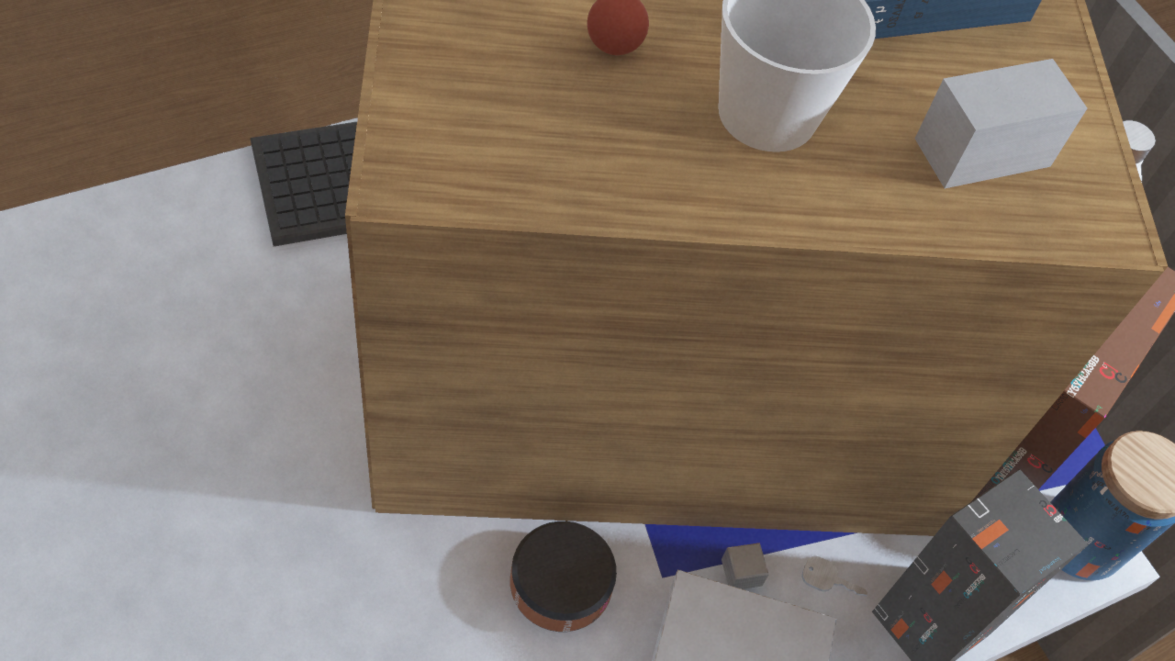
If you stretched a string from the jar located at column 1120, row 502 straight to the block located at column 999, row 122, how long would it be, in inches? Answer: Approximately 15.7 in.
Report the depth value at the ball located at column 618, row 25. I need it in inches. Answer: Its depth is about 31.0 in.
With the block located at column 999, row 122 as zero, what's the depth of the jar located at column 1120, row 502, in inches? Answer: The gap is 9.7 in.
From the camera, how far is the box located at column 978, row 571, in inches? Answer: That's 35.3 in.
